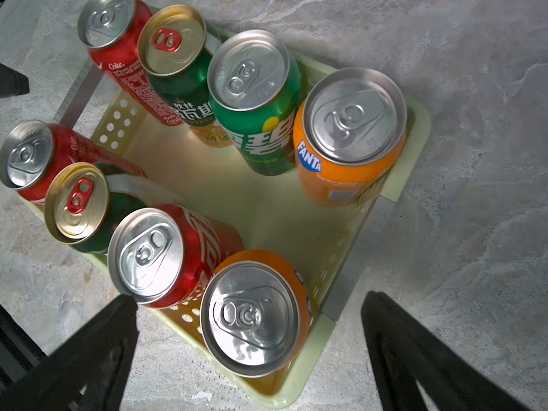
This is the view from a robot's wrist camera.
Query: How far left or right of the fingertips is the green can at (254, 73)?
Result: right by 0.4 cm
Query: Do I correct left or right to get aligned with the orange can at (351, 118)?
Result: right
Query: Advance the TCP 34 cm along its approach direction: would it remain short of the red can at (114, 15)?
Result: no
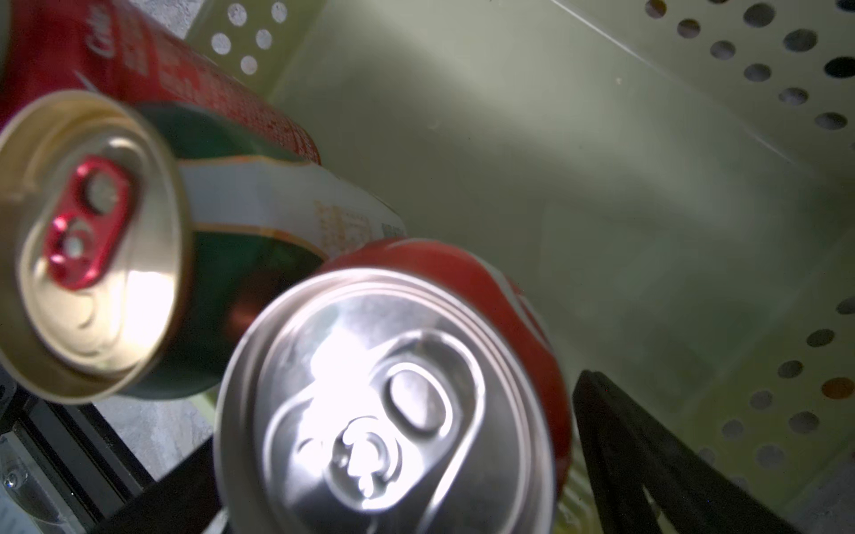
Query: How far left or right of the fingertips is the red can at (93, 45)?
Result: left by 8.5 cm
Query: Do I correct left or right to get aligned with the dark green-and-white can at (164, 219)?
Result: left
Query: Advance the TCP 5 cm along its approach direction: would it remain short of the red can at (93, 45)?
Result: no
